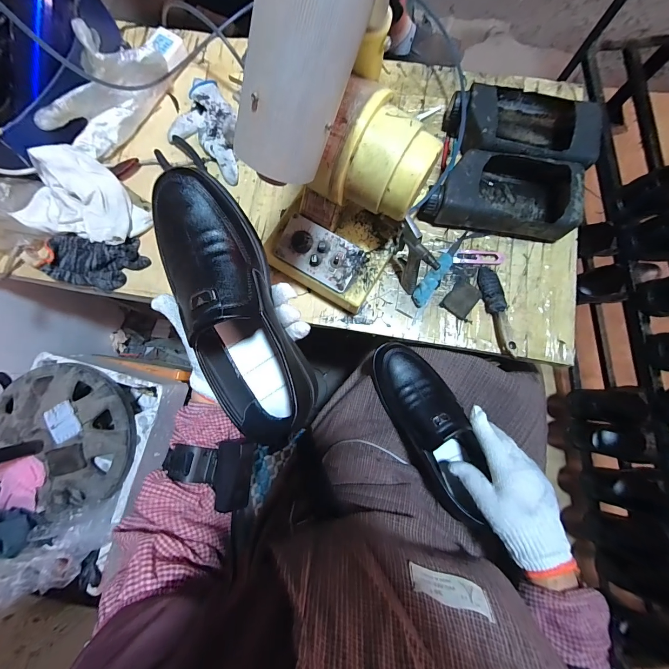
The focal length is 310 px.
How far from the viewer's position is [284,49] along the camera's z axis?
0.17 metres

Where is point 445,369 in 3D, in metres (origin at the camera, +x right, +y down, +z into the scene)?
(0.182, 0.058, 0.516)

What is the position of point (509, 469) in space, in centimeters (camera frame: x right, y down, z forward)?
(20.0, 15.4, 35.8)

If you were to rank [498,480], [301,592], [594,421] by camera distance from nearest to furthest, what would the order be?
[301,592]
[498,480]
[594,421]

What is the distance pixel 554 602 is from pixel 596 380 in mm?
764

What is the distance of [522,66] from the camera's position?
1.10 m

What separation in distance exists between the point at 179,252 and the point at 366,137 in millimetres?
213

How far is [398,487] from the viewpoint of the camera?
1.427 ft

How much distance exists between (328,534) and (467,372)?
1.143 ft

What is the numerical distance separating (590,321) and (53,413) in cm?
129.7

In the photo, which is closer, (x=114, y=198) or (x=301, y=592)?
(x=301, y=592)

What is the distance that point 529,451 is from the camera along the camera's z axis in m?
0.47

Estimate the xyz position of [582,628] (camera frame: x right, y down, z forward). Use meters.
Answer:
(0.239, 0.284, 0.301)

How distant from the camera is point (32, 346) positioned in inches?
27.85

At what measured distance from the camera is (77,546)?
0.58 m

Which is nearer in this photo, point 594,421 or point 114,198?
point 114,198

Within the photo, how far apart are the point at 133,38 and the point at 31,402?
2.337 feet

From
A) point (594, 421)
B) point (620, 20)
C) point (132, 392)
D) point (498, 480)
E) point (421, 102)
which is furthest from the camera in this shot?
point (620, 20)

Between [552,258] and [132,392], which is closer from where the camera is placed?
[552,258]

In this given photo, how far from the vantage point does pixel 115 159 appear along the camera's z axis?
1.761 ft

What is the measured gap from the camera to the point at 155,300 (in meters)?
0.31

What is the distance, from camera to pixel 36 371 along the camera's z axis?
2.060 ft

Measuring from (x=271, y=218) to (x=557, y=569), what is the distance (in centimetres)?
58.3
